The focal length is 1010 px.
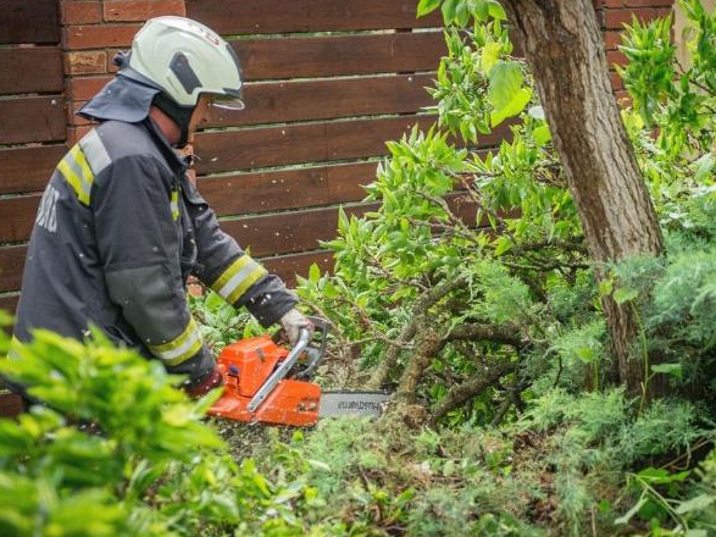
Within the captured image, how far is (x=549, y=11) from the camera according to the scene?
9.54 feet

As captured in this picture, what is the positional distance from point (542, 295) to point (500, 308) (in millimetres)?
471

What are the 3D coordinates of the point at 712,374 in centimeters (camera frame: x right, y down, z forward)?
(107, 32, 301)

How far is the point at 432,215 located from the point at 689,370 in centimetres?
137

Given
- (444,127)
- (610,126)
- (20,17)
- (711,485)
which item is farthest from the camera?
(444,127)

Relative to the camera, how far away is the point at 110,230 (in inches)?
122

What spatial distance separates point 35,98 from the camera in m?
5.27

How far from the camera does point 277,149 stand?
606 cm

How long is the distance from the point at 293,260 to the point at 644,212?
3.33 metres

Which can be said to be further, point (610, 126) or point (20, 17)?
point (20, 17)

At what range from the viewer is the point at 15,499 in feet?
4.59

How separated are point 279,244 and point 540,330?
9.55 feet

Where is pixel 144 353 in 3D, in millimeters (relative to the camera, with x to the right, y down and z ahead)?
(-699, 278, 3364)

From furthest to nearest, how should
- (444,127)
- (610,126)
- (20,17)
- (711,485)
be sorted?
(444,127) → (20,17) → (610,126) → (711,485)

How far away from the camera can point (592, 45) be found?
9.71 ft

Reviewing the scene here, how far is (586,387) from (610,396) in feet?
0.73

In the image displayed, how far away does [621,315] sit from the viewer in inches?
118

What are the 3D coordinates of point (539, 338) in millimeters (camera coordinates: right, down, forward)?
(619, 239, 3427)

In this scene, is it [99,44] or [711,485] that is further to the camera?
[99,44]

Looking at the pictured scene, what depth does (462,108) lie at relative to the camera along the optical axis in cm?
404

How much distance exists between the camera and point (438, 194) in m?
3.94

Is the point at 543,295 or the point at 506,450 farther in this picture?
the point at 543,295

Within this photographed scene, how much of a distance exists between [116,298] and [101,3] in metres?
2.53
